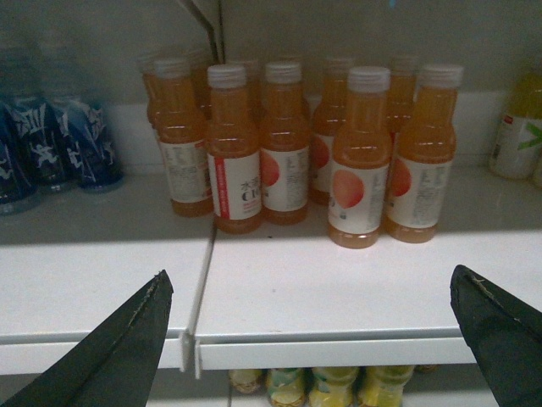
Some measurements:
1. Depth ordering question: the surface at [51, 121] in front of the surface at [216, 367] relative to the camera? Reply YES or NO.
NO
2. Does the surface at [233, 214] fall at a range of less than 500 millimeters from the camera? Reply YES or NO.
YES
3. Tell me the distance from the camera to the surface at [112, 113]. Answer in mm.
538
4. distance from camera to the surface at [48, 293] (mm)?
346
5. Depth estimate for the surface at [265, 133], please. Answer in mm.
397
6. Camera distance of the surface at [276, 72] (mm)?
366
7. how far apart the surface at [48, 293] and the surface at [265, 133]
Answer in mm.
284
